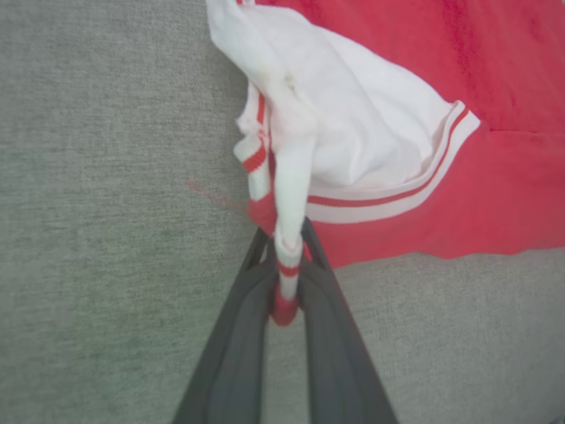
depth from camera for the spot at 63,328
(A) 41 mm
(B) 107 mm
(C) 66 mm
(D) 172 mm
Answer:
B
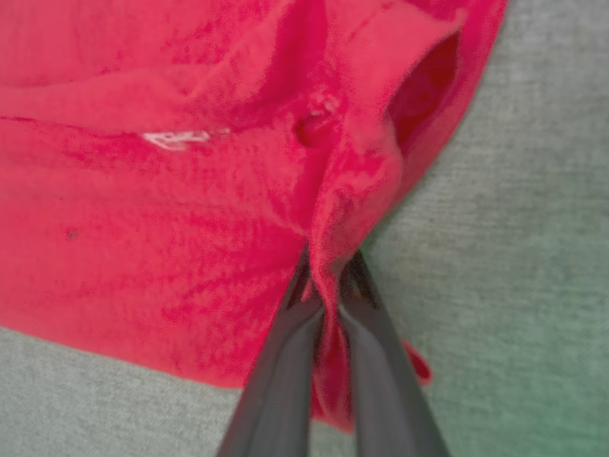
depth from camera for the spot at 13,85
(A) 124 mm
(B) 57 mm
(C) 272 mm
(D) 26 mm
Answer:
A
